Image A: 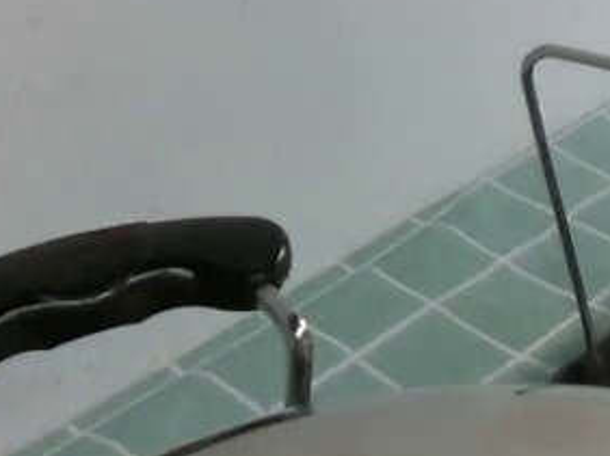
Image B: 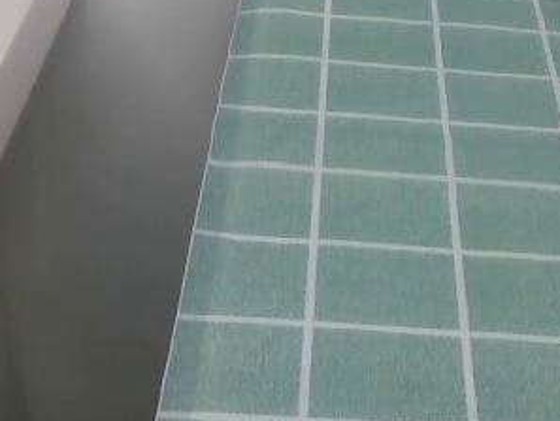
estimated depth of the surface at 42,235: 0.73 meters
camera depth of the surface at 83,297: 0.76 meters
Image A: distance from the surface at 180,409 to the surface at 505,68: 0.21 meters
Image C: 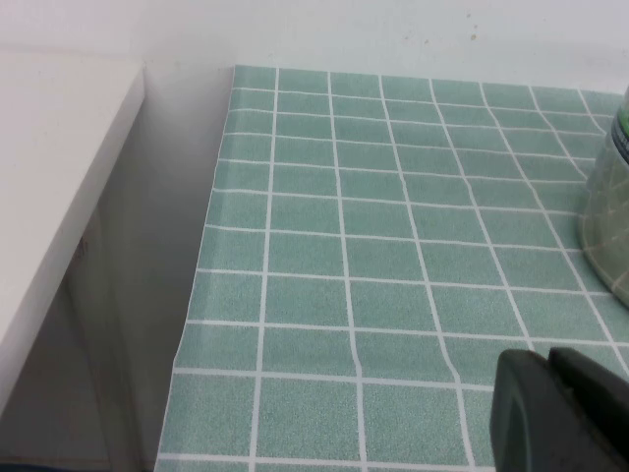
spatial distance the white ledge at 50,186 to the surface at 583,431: 0.41 meters
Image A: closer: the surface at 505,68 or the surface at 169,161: the surface at 169,161
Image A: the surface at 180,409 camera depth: 0.48 meters
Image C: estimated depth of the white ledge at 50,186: 0.42 meters
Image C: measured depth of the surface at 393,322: 0.35 meters
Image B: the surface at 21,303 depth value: 0.77 meters
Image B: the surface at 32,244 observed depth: 0.74 meters
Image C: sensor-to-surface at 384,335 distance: 0.34 meters
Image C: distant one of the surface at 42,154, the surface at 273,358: the surface at 42,154
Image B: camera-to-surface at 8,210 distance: 0.72 meters
